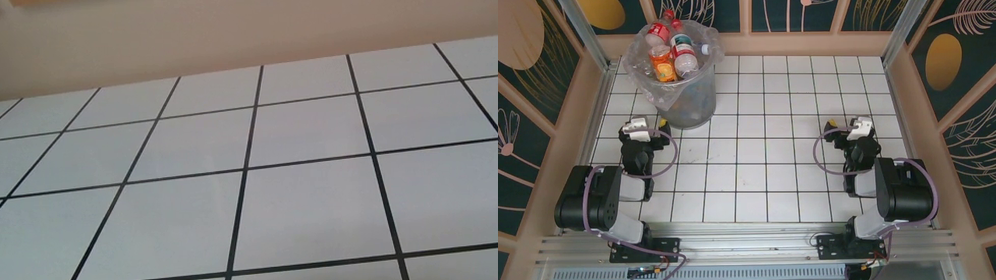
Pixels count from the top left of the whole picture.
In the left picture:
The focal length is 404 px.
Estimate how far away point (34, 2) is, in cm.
43.4
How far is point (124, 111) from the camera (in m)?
0.422
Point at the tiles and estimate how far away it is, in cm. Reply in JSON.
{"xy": [310, 191], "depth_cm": 28.4}
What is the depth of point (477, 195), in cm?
25.9
